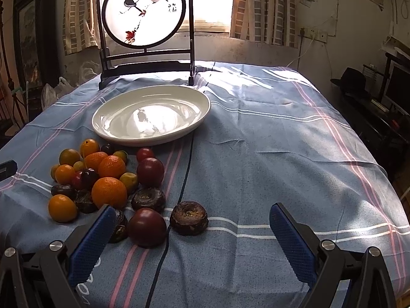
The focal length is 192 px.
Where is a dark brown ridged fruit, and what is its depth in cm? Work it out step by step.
Position in the image: (189, 217)
Edge pixels: (169, 218), (207, 218)
Size in pixels = 207 − 169 = 38 px
Physical size ≈ 1.9 cm
Distance from the camera = focal length × physical size ÷ size in pixels = 192 × 1.9 ÷ 38 = 9.6 cm
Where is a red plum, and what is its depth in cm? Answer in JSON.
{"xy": [147, 227], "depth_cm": 8.2}
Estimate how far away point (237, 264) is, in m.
0.08
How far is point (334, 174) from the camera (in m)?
0.12
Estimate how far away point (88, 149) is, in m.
0.13
